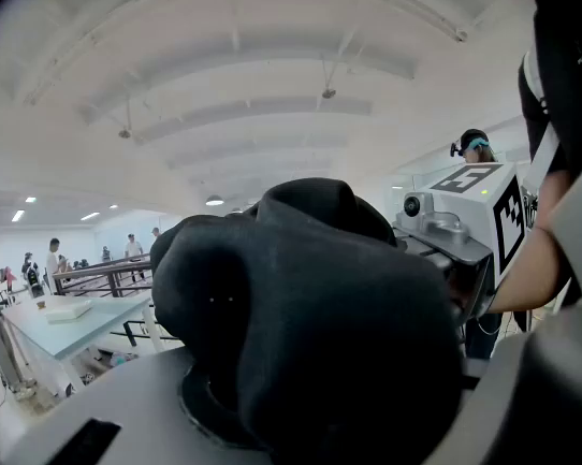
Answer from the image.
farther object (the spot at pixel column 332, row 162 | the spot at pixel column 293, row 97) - The spot at pixel column 332, row 162
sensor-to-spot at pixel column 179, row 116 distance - 2.56 m
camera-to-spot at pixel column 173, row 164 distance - 4.02 m
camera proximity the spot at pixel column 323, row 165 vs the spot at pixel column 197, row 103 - The spot at pixel column 197, row 103
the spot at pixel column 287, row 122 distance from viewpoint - 3.56 m
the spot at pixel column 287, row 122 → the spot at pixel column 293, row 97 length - 0.76 m
